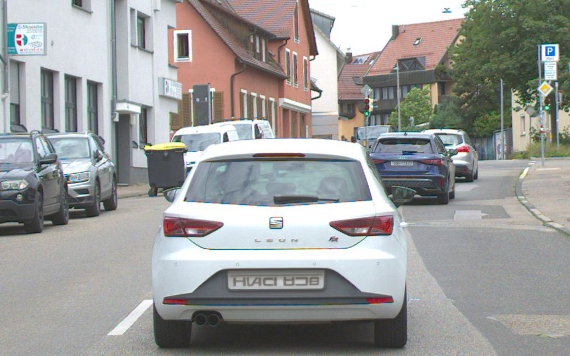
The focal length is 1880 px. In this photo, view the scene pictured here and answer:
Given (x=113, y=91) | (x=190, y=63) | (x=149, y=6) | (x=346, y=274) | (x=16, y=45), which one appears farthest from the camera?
(x=190, y=63)

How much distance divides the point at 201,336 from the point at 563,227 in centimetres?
1693

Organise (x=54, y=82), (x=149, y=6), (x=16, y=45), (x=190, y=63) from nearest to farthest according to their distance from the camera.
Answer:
(x=16, y=45) < (x=54, y=82) < (x=149, y=6) < (x=190, y=63)

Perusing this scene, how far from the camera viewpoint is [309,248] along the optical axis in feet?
39.2

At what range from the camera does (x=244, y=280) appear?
11906 mm

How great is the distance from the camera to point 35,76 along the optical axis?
4845cm

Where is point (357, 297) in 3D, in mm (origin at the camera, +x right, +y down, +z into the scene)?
(460, 747, 11862)

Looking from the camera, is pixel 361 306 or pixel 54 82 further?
pixel 54 82

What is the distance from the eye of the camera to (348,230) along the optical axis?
12.0 meters

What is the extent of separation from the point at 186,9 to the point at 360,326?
54.8 meters

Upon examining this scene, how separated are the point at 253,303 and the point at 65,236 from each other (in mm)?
16884

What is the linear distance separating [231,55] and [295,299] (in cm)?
6668

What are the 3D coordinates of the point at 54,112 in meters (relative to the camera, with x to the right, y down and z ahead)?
(-6.03, -1.72, 49.47)

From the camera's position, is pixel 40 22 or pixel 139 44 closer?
pixel 40 22

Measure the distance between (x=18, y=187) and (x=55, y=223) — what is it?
0.82 metres

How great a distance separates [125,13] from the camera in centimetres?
5717

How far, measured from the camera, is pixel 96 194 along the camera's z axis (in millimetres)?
35092

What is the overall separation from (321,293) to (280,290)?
0.85ft

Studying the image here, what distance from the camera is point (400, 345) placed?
40.4 ft

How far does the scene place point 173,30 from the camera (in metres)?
63.4

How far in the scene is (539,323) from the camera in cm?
1504

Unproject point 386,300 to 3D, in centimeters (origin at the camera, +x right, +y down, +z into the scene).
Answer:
(65, 78, 1197)
